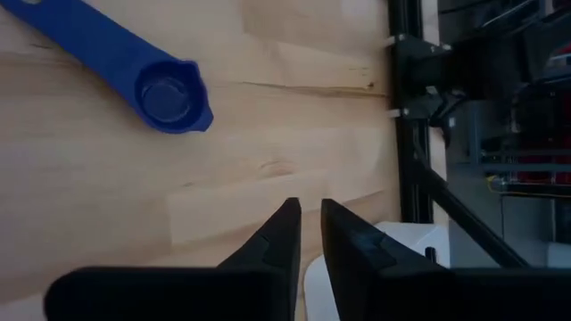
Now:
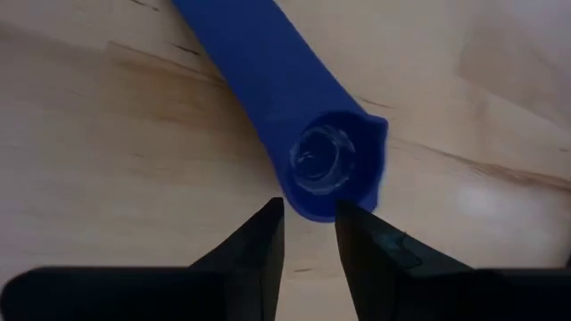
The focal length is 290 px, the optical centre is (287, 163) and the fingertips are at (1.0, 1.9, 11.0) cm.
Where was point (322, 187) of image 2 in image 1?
[175, 116]
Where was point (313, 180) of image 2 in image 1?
[167, 114]
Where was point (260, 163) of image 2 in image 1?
[125, 111]
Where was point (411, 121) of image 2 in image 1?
[226, 68]
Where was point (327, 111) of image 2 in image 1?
[149, 62]
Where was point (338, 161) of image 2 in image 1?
[177, 97]
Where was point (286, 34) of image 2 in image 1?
[97, 18]
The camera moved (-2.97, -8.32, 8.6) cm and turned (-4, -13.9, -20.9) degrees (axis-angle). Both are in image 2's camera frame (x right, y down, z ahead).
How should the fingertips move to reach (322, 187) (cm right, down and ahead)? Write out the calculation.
In image 1: (175, 116)
Lens distortion: small
With the camera's turn undone = (175, 116) rotated by (4, 13.9, 20.9) degrees = (274, 75)
Parallax in y = 75 − 187 = -112 px
Pixels from centre = 75 − 163 = -88 px
Depth = (focal length × move down − pixels from centre × move ahead) ÷ parallax = (290 × (-8.32) − (-88) × 8.6) ÷ (-112) = (-2412.8 − (-756.8)) ÷ (-112) = -1656 ÷ (-112) = 14.8 cm
Right of the camera = (x − centre x) × depth ÷ focal length = (322 − 287) × 14.8 ÷ 290 = 1.8 cm
Down from the camera = (y − centre y) × depth ÷ focal length = (187 − 163) × 14.8 ÷ 290 = 1.2 cm
Offset = (right, down, depth) − fingertips = (1.8, 1.2, 14.8) − (1.0, 1.9, 11.0) = (0.8, -0.7, 3.8) cm
Between the fingers? no
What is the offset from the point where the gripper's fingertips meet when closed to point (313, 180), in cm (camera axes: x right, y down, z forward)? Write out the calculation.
In image 1: (167, 114)
Lens distortion: small
With the camera's turn undone = (167, 114) rotated by (4, 13.9, 20.9) degrees = (268, 71)
Parallax in y = 71 − 180 = -109 px
Pixels from centre = 71 − 163 = -92 px
Depth = (focal length × move down − pixels from centre × move ahead) ÷ parallax = (290 × (-8.32) − (-92) × 8.6) ÷ (-109) = (-2412.8 − (-791.2)) ÷ (-109) = -1621.6 ÷ (-109) = 14.9 cm
Right of the camera = (x − centre x) × depth ÷ focal length = (313 − 287) × 14.9 ÷ 290 = 1.3 cm
Down from the camera = (y − centre y) × depth ÷ focal length = (180 − 163) × 14.9 ÷ 290 = 0.9 cm
Offset = (right, down, depth) − fingertips = (1.3, 0.9, 14.9) − (1.0, 1.9, 11.0) = (0.3, -1.0, 3.9) cm
Between the fingers? no
